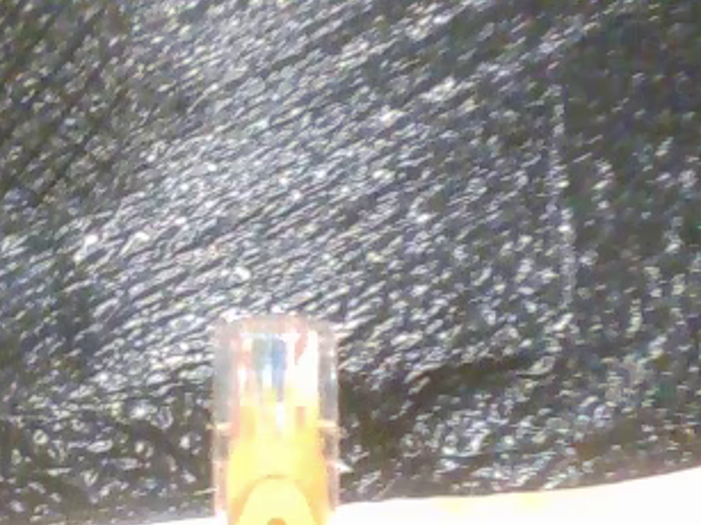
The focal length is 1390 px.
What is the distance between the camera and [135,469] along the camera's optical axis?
41.5cm

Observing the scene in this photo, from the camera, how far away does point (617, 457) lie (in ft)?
1.472

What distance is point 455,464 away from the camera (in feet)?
1.430

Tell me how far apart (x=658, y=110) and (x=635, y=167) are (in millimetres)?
18

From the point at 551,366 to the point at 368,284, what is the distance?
0.214 feet

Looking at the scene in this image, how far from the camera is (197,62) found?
15.43 inches

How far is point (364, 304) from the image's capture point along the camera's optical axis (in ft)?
1.369

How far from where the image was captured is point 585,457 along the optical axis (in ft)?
1.462

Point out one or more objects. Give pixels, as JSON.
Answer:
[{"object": "cable", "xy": [277, 473]}]

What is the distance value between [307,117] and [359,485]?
4.58 inches

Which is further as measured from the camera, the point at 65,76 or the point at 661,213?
the point at 661,213

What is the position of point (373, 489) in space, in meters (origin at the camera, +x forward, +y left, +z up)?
(0.433, -0.007, -0.071)

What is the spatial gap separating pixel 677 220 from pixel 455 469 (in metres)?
0.102

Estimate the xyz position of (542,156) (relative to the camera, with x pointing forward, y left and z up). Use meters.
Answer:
(0.418, -0.057, 0.031)

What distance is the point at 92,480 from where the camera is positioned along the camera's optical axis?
0.413 m

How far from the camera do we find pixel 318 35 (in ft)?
1.303

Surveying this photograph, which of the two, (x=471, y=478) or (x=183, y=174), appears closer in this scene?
(x=183, y=174)

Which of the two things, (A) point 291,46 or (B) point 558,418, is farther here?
(B) point 558,418
